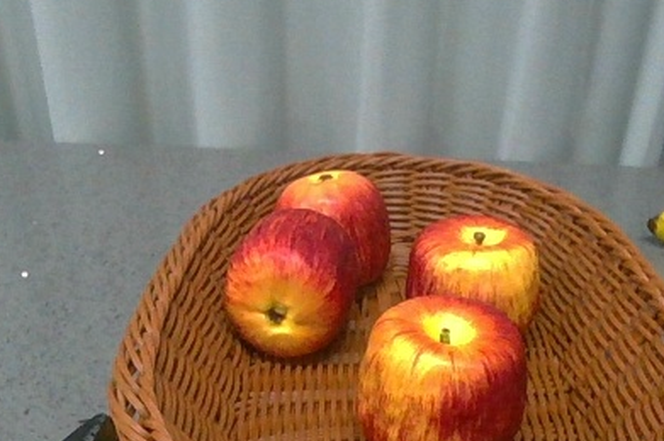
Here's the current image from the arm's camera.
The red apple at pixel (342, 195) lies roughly twenty-eight centimetres from the fingertips.
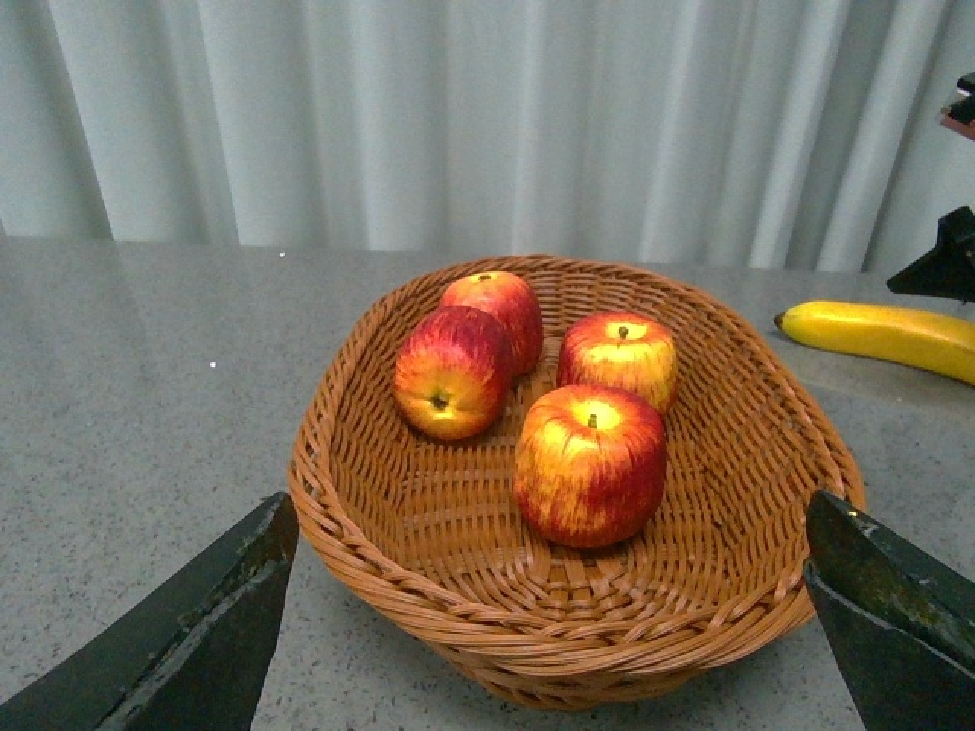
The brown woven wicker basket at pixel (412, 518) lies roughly twenty centimetres from the fingertips.
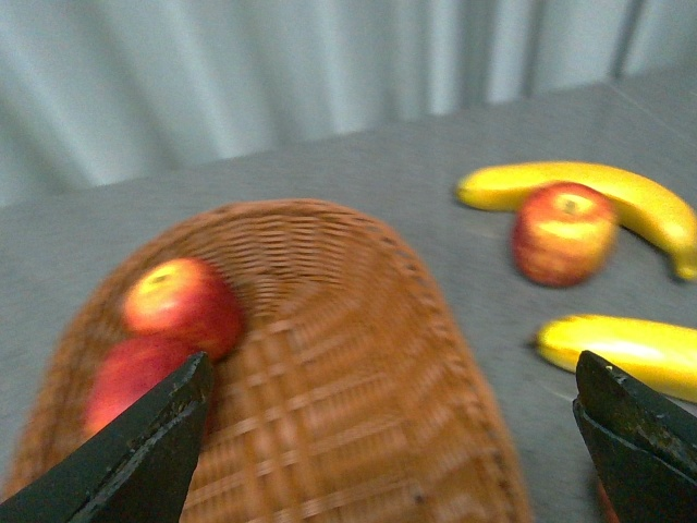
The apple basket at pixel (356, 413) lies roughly nineteen centimetres from the fingertips.
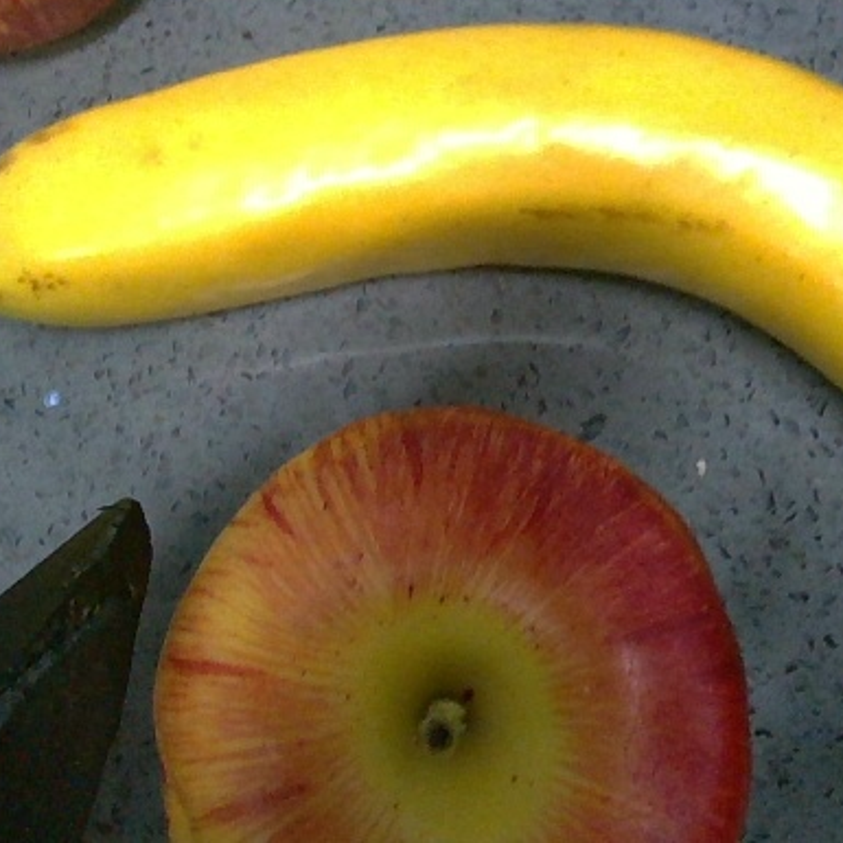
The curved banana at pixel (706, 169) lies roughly six centimetres from the fingertips.
